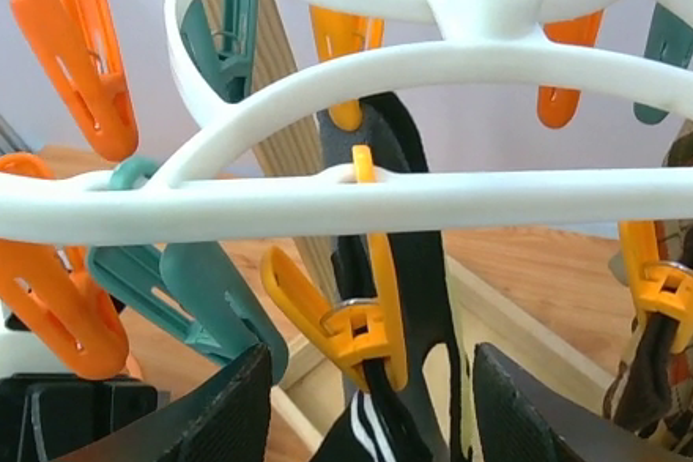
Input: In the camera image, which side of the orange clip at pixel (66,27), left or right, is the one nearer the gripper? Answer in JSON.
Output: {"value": "right"}
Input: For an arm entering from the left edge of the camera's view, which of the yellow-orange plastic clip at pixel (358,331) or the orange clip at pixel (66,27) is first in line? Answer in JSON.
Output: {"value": "the orange clip"}
